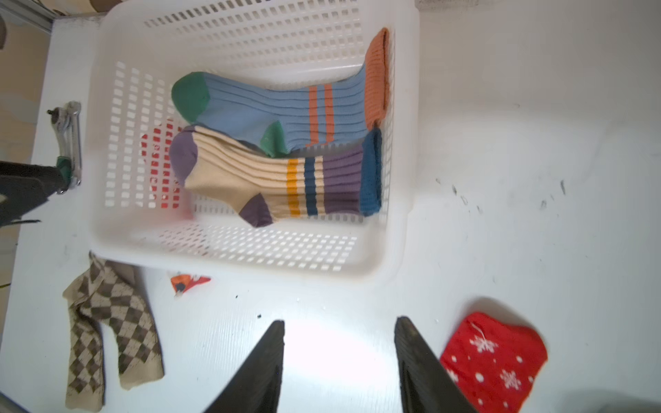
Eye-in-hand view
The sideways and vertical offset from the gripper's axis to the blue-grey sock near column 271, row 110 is 78 millimeters to the left and 57 millimeters up.
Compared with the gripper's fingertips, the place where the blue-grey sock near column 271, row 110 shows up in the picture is higher.
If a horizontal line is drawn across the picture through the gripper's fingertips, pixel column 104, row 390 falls below it.
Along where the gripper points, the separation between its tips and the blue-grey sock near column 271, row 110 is 248 millimeters.
